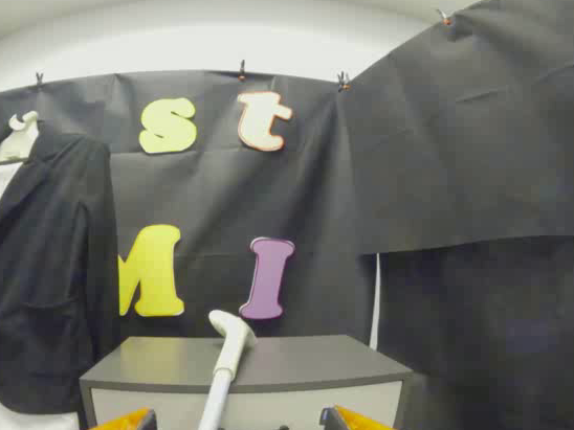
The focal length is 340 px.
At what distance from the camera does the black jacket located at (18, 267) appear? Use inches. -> 17.5
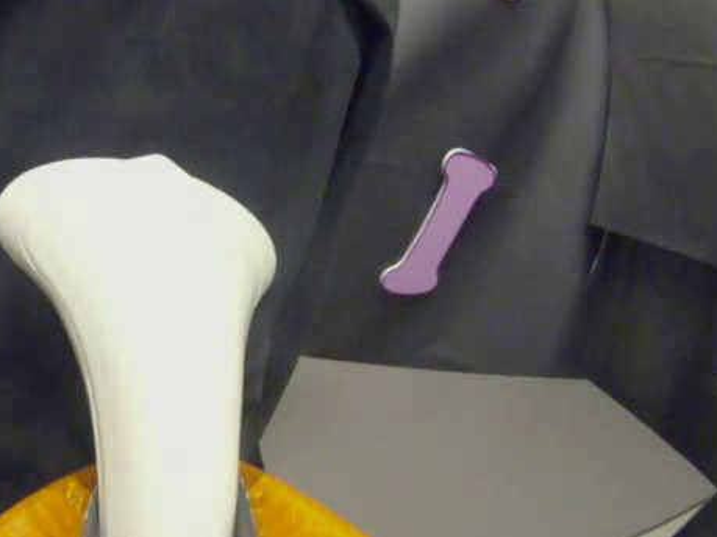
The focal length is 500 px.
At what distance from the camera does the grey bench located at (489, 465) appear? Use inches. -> 14.4
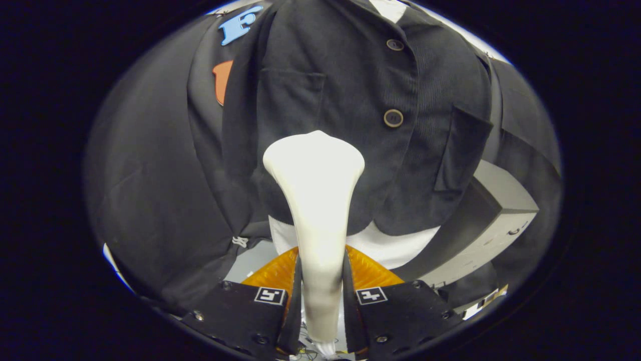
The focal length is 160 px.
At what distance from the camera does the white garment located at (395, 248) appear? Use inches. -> 10.7
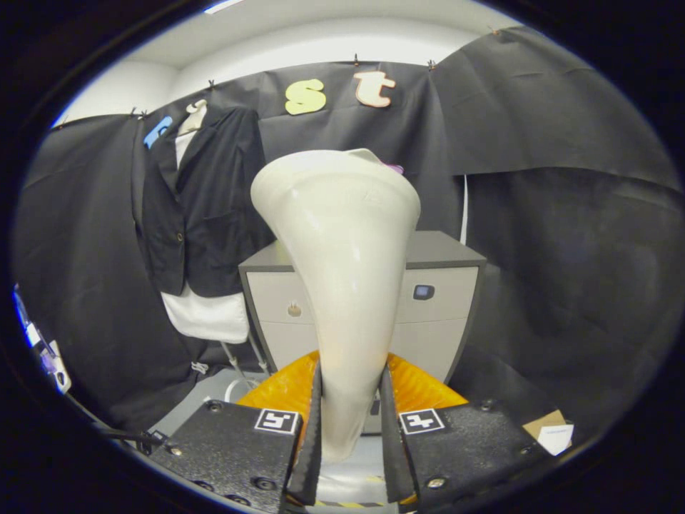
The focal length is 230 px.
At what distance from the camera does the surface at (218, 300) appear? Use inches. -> 23.2
